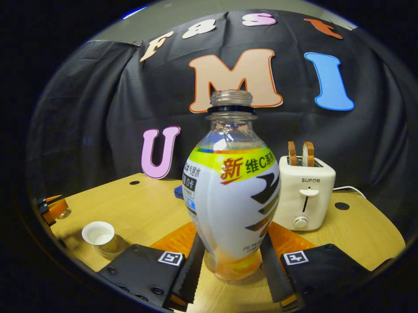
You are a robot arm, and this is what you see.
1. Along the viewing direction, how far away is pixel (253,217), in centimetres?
6.2 cm
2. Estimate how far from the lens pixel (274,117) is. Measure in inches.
17.6 in
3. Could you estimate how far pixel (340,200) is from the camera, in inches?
10.1 in
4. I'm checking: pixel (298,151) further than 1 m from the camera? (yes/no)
No
